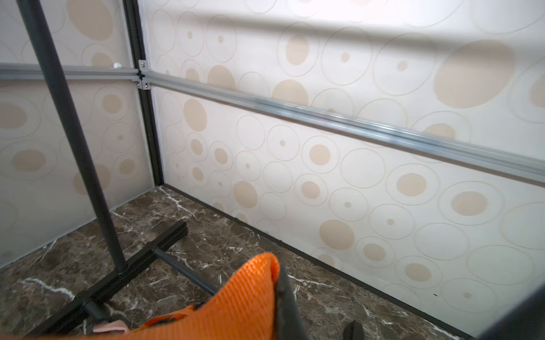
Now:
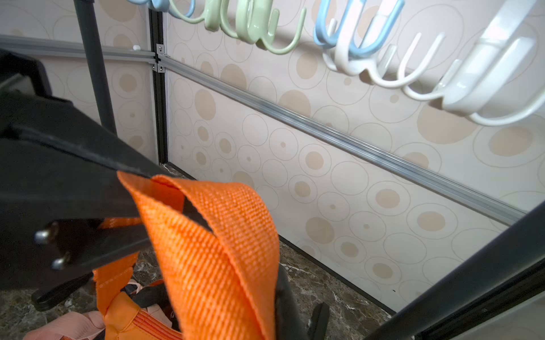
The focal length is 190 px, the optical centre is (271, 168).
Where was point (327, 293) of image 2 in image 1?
[357, 307]
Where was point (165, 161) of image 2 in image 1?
[161, 183]
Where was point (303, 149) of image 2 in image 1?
[305, 144]
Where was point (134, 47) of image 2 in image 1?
[115, 65]
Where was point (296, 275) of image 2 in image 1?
[317, 290]
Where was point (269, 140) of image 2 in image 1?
[267, 141]
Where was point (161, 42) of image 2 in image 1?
[143, 58]
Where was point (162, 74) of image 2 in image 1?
[148, 91]
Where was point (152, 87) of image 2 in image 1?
[139, 106]
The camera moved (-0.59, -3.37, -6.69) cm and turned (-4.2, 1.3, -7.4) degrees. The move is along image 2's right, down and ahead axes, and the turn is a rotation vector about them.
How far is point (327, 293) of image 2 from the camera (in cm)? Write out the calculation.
In image 1: (357, 307)
Lens distortion: small, but non-square pixels can throw off triangulation
Depth ≈ 61.1 cm
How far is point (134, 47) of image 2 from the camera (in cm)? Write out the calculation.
In image 1: (115, 65)
Lens distortion: small, but non-square pixels can throw off triangulation
Depth ≈ 63.4 cm
